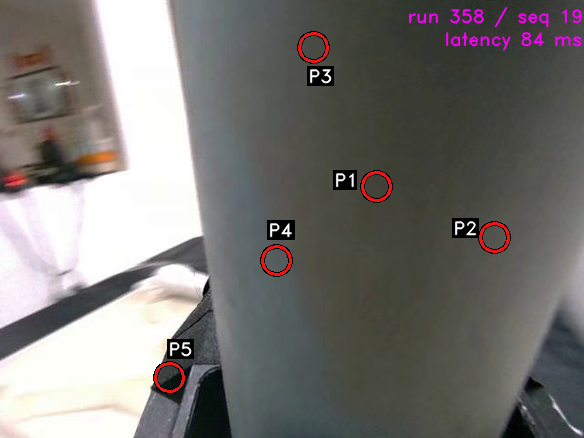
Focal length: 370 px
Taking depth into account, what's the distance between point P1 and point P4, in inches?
0.6 inches
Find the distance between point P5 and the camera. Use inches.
2.6 inches
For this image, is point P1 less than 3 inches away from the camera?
yes
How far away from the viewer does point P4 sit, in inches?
1.9 inches
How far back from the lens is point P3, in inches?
1.5 inches
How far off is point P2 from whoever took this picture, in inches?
1.8 inches
